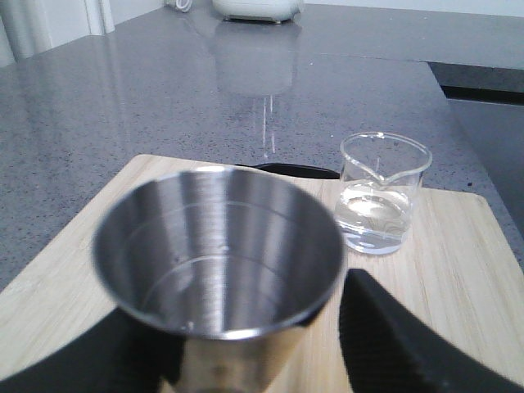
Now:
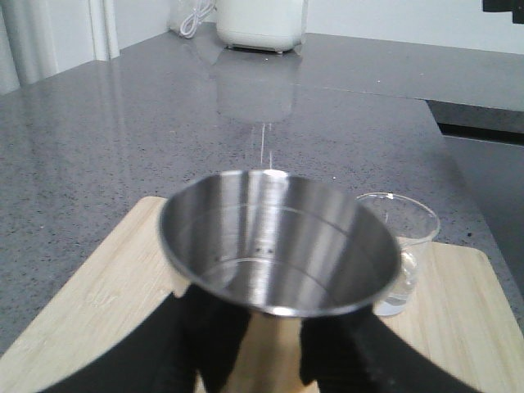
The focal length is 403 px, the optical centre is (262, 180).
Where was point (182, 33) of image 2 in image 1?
[178, 7]
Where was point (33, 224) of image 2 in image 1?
[28, 185]
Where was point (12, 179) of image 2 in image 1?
[7, 145]
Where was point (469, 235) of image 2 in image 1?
[469, 185]
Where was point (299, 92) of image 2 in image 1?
[297, 58]
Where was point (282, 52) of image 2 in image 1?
[280, 22]
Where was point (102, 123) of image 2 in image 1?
[97, 92]
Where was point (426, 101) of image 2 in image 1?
[428, 63]
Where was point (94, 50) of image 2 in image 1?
[89, 25]
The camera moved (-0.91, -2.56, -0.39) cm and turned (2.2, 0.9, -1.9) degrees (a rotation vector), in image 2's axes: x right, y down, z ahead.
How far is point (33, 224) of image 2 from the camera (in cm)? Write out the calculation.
In image 1: (28, 185)
Lens distortion: small
With the camera's turn undone = (28, 185) rotated by (-2.2, -0.9, 1.9) degrees = (19, 193)
Disparity in y = 193 - 224 = -31 px
Pixels from centre = 193 - 180 = 13 px
Depth = (focal length · move down - pixels from centre · move ahead) / disparity = (403 · (-2.56) - 13 · (-0.39)) / (-31) = (-1031.68 - (-5.07)) / (-31) = -1026.61 / (-31) = 33.1 cm
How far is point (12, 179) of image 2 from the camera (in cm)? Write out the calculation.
In image 1: (7, 145)
Lens distortion: small
With the camera's turn undone = (7, 145) rotated by (-2.2, -0.9, 1.9) degrees = (0, 152)
Disparity in y = 152 - 179 = -27 px
Pixels from centre = 152 - 180 = -28 px
Depth = (focal length · move down - pixels from centre · move ahead) / disparity = (403 · (-2.56) - (-28) · (-0.39)) / (-27) = (-1031.68 - 10.92) / (-27) = -1042.6 / (-27) = 38.6 cm
